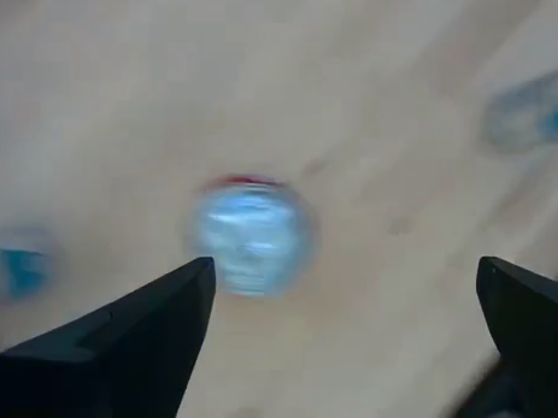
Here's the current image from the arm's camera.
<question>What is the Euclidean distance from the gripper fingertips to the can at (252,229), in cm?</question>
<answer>21.0</answer>
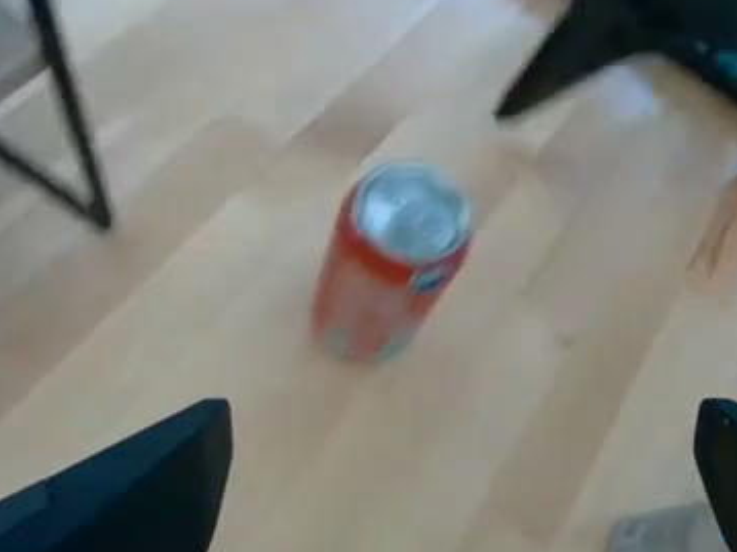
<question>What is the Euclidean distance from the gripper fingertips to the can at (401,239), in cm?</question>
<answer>19.5</answer>
